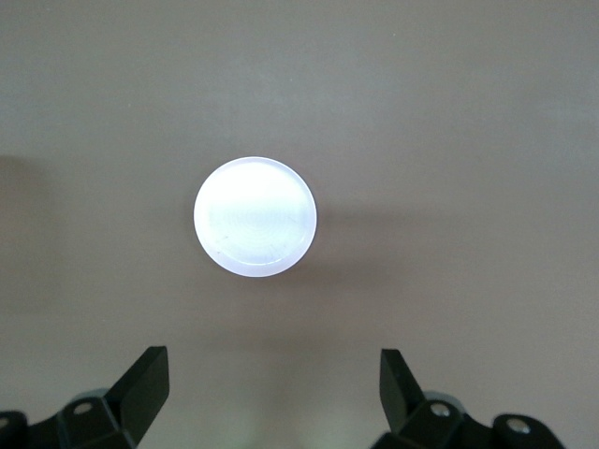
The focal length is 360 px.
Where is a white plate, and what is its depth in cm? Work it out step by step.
Position in the image: (255, 210)
Edge pixels: (194, 217), (315, 217)
Size in pixels = 315 − 194 = 121 px
True size ≈ 18.5 cm
Depth = focal length × true size / size in pixels = 360 × 18.5 / 121 = 55.0 cm
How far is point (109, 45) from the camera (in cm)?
51.4
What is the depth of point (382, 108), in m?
0.536
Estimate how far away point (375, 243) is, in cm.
57.7
